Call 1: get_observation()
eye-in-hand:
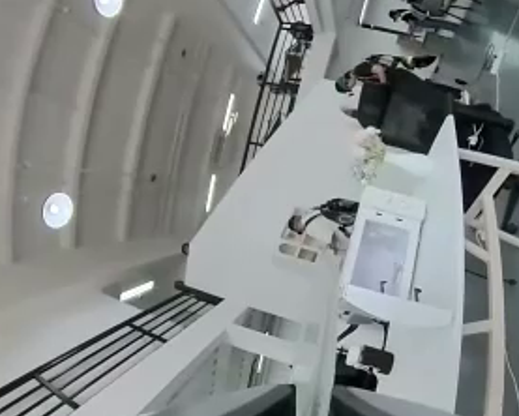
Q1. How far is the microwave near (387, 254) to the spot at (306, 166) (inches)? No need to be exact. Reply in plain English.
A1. Approximately 132in.

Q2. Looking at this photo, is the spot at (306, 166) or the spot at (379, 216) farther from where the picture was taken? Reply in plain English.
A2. The spot at (306, 166) lies farther out.

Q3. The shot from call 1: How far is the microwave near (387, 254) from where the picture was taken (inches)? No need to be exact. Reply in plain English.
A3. Looks like 37in.

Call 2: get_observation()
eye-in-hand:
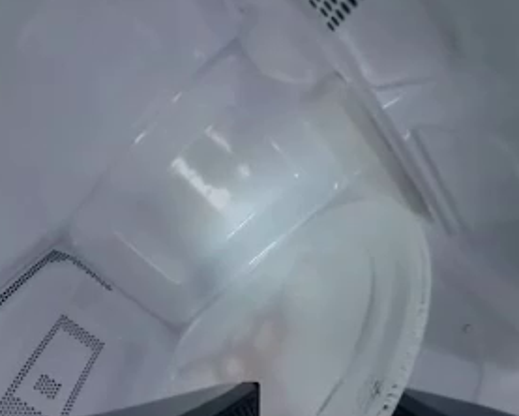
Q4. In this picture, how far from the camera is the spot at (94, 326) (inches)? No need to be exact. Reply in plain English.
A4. Estimated at 11in.

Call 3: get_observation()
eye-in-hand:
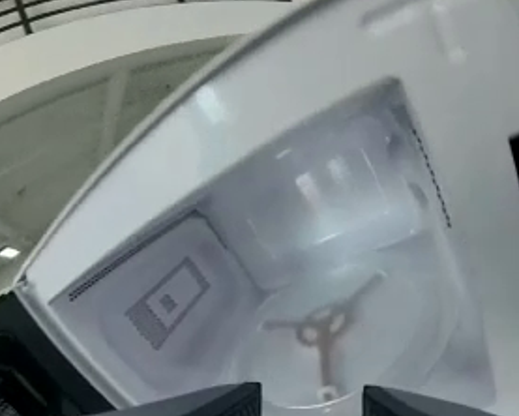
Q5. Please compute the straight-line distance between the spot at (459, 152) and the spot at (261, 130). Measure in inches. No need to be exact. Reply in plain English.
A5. ~3in

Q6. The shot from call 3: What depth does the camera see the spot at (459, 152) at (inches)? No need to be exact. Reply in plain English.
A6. The depth is 3in.

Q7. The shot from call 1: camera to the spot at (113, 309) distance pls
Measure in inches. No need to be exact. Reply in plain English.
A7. About 159in.

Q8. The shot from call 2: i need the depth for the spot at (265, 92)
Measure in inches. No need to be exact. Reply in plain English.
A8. I'd say 10in.

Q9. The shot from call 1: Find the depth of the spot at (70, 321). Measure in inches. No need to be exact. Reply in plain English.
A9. 139in from the camera.

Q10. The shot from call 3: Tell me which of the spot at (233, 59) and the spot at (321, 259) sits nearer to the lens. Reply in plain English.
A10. The spot at (233, 59) is the nearer one.

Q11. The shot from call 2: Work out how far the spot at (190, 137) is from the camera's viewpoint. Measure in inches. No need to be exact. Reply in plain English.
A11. I'd estimate 11in.

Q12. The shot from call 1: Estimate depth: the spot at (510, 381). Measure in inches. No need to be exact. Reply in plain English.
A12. The camera is 35in from the spot at (510, 381).

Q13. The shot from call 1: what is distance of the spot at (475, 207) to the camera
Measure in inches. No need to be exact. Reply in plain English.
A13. Its depth is about 47in.

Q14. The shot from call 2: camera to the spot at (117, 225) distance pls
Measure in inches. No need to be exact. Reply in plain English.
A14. Estimated at 12in.

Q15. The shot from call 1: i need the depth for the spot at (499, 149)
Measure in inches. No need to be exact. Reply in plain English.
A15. 42in or so.

